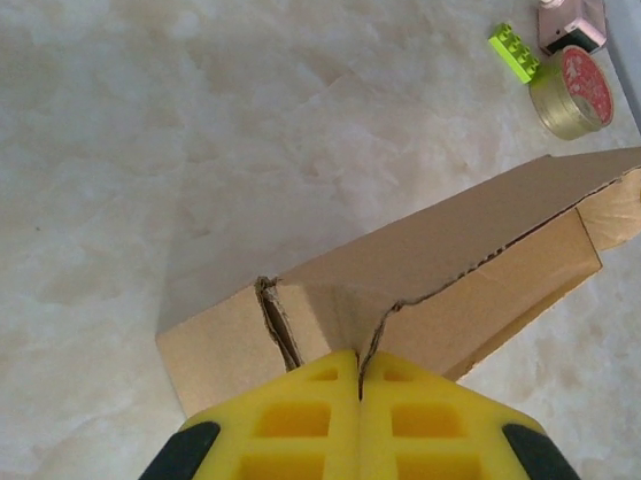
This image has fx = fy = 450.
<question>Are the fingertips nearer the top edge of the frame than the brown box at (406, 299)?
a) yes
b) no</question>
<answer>b) no</answer>
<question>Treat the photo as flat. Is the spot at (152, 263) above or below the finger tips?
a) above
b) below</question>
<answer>a) above</answer>
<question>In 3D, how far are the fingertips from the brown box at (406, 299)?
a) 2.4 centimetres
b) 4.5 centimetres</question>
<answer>a) 2.4 centimetres</answer>
